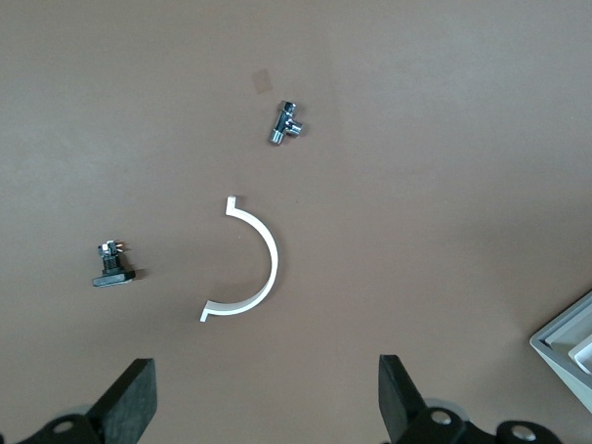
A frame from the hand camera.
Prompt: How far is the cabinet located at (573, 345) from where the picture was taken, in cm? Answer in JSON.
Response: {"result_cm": 54.4}

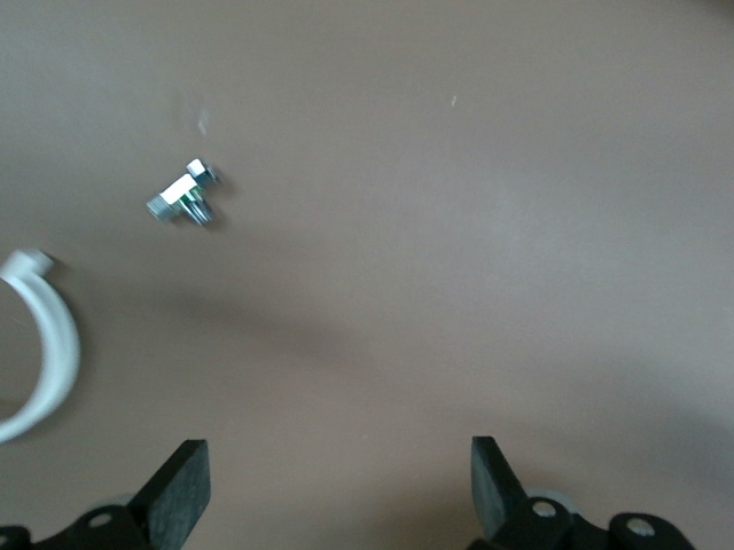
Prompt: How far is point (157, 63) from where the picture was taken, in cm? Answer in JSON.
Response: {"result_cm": 35.2}

